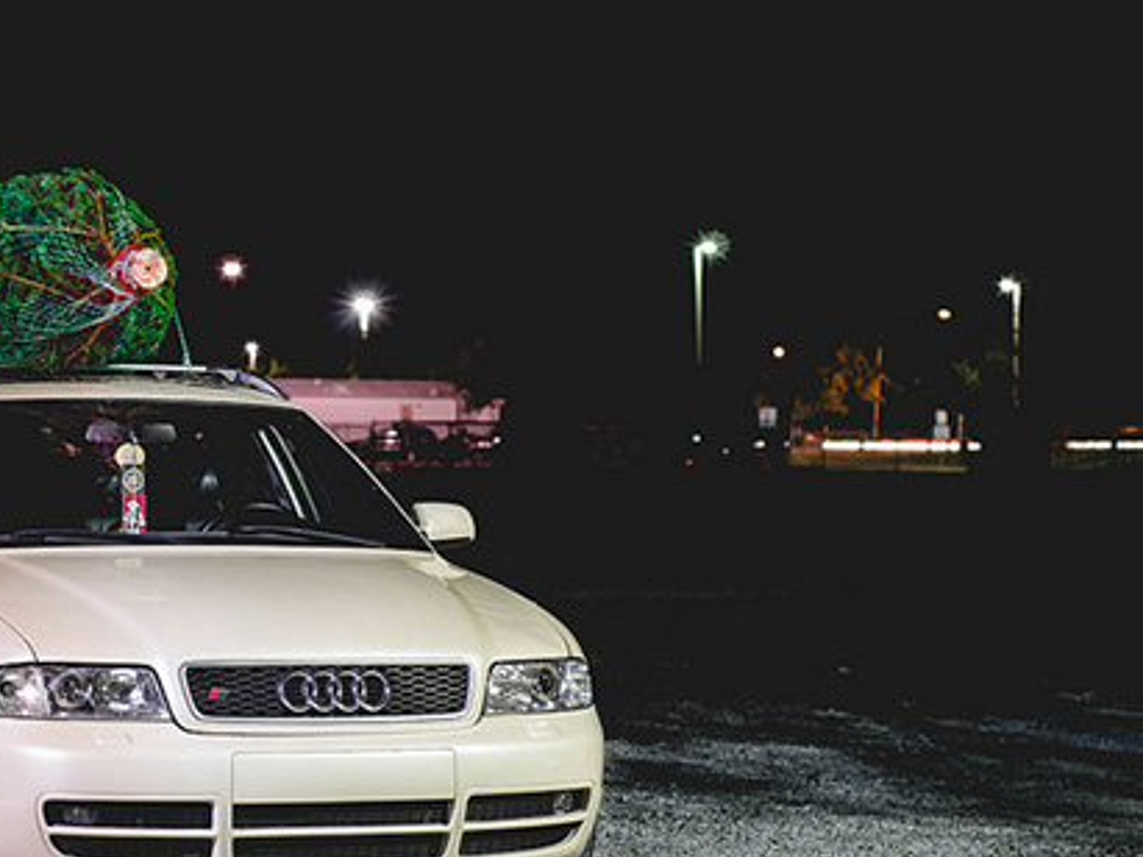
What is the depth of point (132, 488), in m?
7.680
